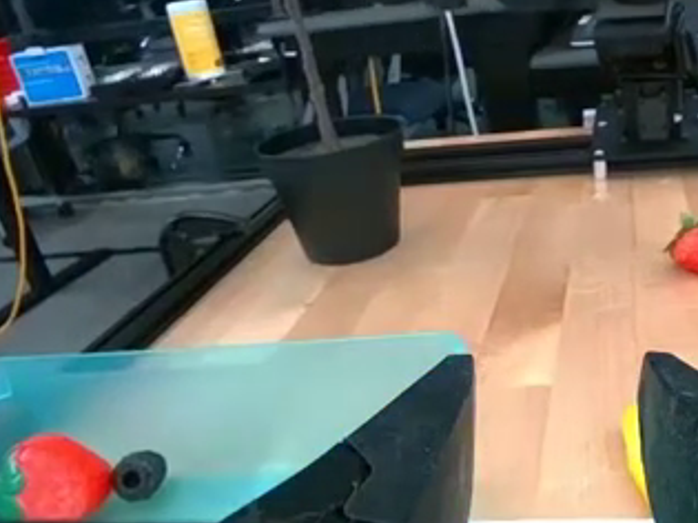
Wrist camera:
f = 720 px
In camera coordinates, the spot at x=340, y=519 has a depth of 6 centimeters.
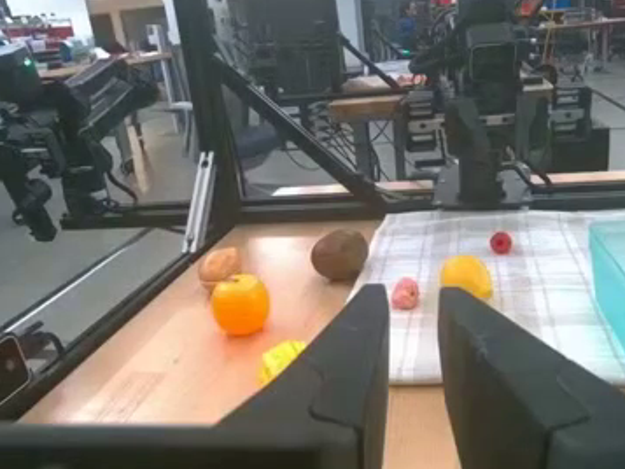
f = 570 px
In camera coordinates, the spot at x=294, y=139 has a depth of 77 centimeters.
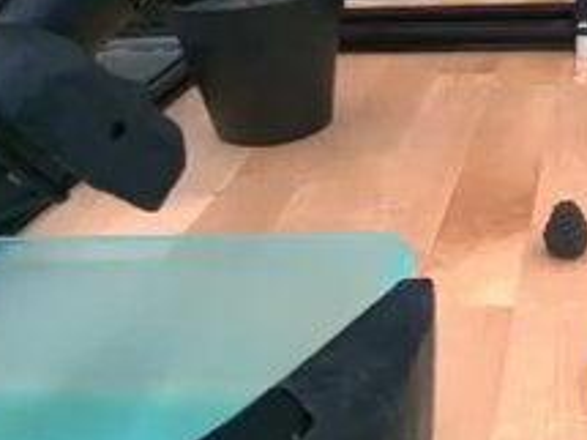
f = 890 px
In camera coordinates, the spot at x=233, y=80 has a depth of 58 centimeters.
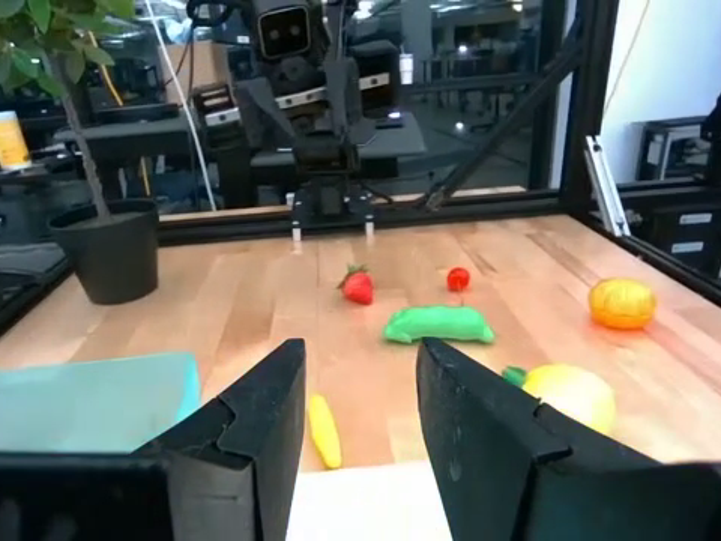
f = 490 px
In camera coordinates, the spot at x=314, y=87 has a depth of 44 centimeters.
